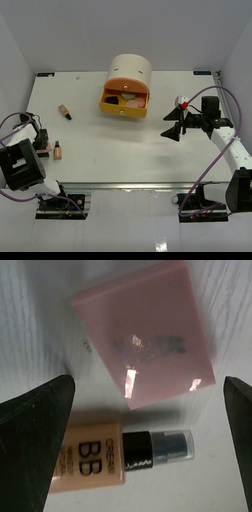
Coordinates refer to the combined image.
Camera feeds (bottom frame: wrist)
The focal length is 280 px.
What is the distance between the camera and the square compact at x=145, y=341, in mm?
about 131 mm
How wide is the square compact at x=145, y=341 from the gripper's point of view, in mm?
about 51 mm
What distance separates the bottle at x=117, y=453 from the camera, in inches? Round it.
about 6 in
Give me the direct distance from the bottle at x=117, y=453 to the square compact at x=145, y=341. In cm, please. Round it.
about 7 cm
